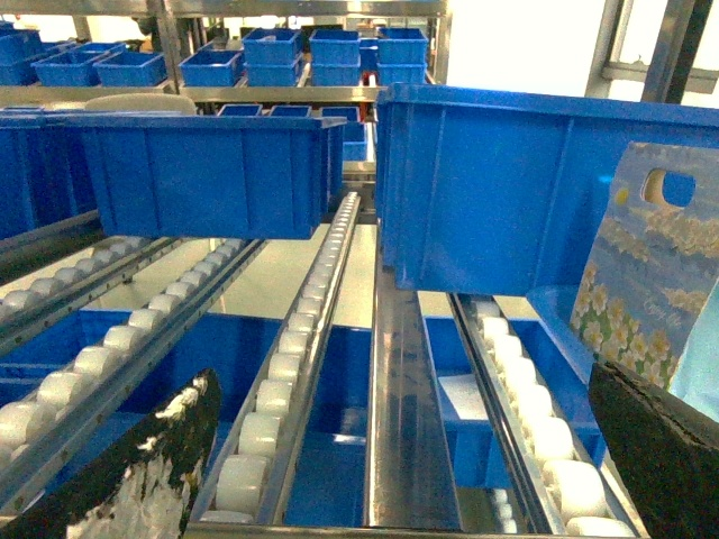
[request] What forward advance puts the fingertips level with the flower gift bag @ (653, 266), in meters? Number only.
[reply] 0.151
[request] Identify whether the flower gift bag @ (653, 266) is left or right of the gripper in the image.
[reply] right
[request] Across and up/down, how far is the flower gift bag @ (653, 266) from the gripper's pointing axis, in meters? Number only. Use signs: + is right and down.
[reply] [0.153, 0.056]
